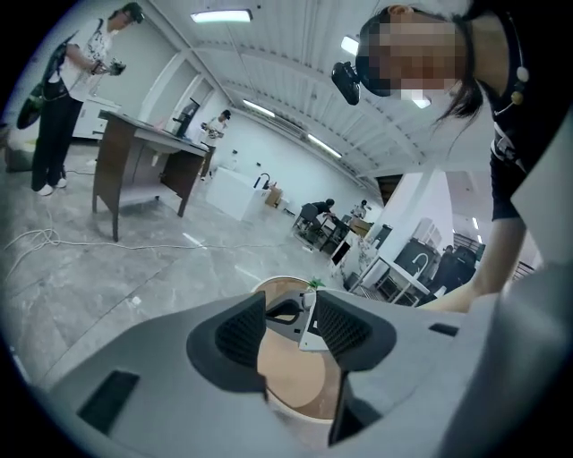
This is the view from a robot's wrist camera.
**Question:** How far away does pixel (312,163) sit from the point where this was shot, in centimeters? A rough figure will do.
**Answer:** Roughly 438 cm.

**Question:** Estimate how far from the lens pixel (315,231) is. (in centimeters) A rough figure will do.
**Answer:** Maybe 351 cm.

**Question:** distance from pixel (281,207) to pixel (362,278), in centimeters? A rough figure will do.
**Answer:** About 348 cm, straight-line.

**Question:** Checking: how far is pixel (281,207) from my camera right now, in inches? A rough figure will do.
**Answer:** Maybe 181 in.

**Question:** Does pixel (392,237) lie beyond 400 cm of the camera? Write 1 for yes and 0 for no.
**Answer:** 0

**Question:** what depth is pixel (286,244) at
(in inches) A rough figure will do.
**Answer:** Looks like 86 in.

